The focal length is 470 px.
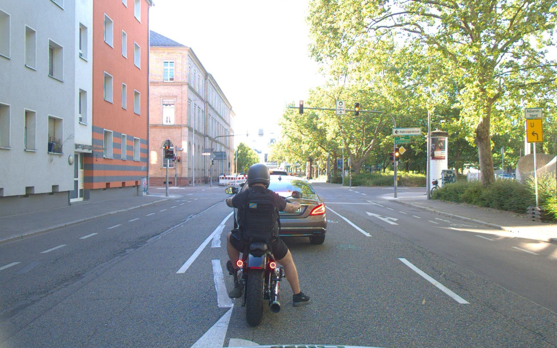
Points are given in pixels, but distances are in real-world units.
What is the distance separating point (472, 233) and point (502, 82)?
12.2 meters

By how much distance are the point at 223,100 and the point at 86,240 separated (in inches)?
2734

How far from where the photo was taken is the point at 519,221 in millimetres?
15041

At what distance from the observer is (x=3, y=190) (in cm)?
1461

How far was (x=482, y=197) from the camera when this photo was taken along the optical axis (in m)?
20.3

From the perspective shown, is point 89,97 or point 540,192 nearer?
point 540,192

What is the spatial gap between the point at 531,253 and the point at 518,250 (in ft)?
1.02

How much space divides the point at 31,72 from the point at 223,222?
28.0ft

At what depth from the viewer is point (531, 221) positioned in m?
14.8

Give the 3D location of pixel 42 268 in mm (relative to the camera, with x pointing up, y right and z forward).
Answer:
(-1531, -3991, 7761)

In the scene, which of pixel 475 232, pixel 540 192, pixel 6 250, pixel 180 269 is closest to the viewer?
pixel 180 269

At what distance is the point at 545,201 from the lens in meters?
15.4

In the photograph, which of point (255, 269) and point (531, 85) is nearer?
point (255, 269)

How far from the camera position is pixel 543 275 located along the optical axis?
7.33 meters

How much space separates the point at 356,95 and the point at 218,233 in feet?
129

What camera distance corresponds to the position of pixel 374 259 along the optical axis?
27.8 feet

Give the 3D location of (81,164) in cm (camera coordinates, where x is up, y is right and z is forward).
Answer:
(28, -925, 2153)

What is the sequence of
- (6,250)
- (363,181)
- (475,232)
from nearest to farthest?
(6,250), (475,232), (363,181)

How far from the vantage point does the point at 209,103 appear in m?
61.5

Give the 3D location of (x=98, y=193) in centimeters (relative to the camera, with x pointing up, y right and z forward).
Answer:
(-105, -901, 2288)

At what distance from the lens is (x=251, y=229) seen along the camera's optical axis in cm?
477

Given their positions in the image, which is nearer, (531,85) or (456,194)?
(531,85)

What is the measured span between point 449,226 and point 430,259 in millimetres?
6300
